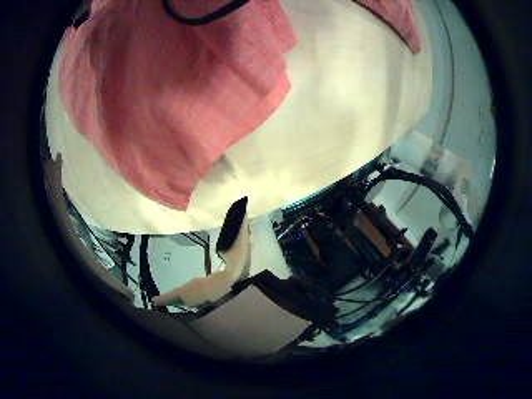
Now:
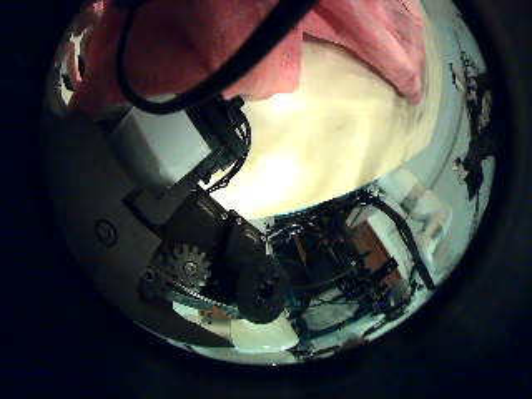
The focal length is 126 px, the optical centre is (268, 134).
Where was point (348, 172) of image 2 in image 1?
[374, 127]
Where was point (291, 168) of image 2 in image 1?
[310, 116]
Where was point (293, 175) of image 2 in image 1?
[313, 130]
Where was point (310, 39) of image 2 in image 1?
out of view
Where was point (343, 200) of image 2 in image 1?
[358, 177]
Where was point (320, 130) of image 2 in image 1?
[341, 49]
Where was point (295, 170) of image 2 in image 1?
[315, 120]
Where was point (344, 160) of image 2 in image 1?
[372, 107]
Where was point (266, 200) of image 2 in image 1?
[274, 184]
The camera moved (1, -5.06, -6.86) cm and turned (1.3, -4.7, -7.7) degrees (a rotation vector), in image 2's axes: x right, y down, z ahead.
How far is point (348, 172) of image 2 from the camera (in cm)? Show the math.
In image 1: (374, 127)
Lens distortion: too large to triangulate
Depth by eye: about 18.7 cm
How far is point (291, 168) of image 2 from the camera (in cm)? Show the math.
In image 1: (310, 116)
Lens distortion: small
With the camera's turn undone = (310, 116) rotated by (-1.3, 4.7, 7.7) degrees = (324, 125)
Shift in y = 125 - 168 = -43 px
Pixels from centre = 125 - 134 = -9 px
Depth = (focal length * move down - pixels from centre * move ahead) / shift = (126 * (-5.06) - (-9) * (-6.86)) / (-43) = (-637.56 - 61.74) / (-43) = -699.3 / (-43) = 16.3 cm
